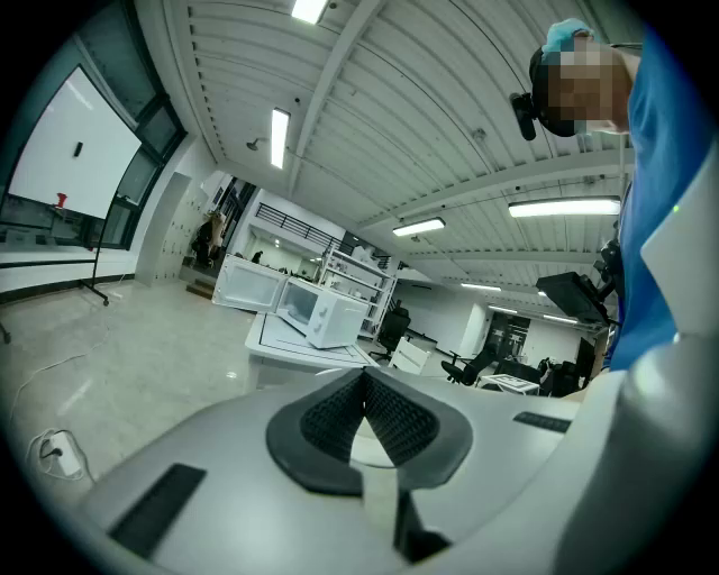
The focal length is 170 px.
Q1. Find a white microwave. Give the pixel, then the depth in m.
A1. x=334, y=320, 0.73 metres

